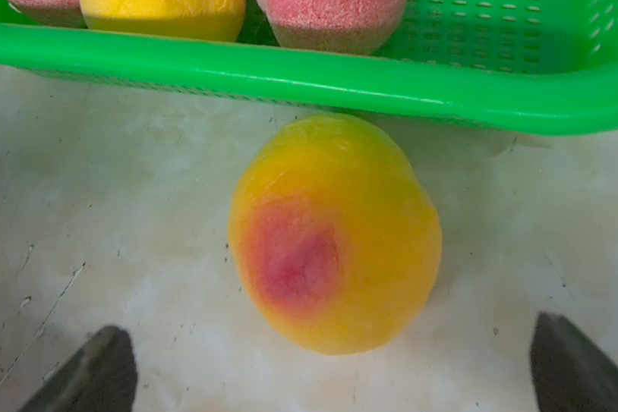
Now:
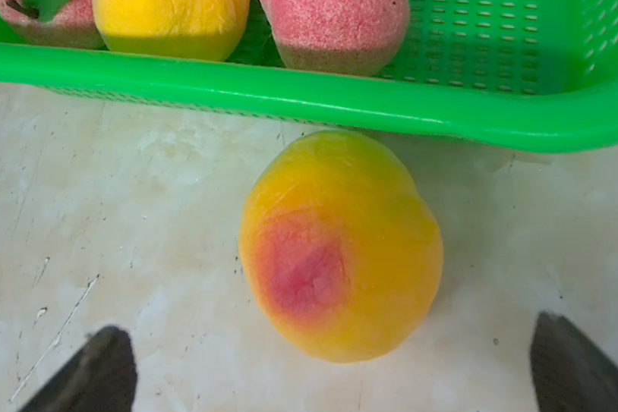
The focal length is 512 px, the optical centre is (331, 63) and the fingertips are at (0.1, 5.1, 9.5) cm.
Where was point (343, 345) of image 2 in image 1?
[337, 336]
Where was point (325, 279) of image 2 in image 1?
[318, 269]
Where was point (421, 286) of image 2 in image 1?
[418, 275]
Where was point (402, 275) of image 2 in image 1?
[398, 264]
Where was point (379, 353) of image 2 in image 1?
[375, 345]
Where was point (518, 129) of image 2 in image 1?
[521, 110]
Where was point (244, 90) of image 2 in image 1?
[234, 70]
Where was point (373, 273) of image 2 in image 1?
[368, 262]
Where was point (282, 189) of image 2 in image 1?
[273, 174]
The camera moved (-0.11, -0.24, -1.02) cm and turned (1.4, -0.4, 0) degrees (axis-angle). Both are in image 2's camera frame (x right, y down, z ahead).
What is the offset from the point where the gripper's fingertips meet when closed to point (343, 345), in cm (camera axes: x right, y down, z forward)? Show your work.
Same point in image 1: (337, 336)
Lens distortion: small
Corrected for the turn = (337, 336) rotated by (-1.4, 0.4, 0) degrees = (341, 352)
Disparity in y = 352 - 345 = 7 px, too small to triangulate
Depth ≈ 16.9 cm
Right of the camera ≈ 0.4 cm
Down from the camera ≈ 8.7 cm
Offset = (right, down, depth) - fingertips = (0.4, 8.7, 16.9) - (0.1, 5.1, 9.5) = (0.3, 3.6, 7.4) cm
If I closed now, would that point be between the fingertips? no
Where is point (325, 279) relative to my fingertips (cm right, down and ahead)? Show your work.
Same point in image 1: (318, 269)
Lens distortion: small
Corrected for the turn = (318, 269) rotated by (-1.4, 0.4, 0) degrees = (321, 284)
Disparity in y = 284 - 279 = 5 px, too small to triangulate
Depth ≈ 16.6 cm
Right of the camera ≈ -0.2 cm
Down from the camera ≈ 6.6 cm
Offset = (right, down, depth) - fingertips = (-0.2, 6.6, 16.6) - (0.1, 5.1, 9.5) = (-0.3, 1.5, 7.1) cm
If I closed now, would that point be between the fingertips? no
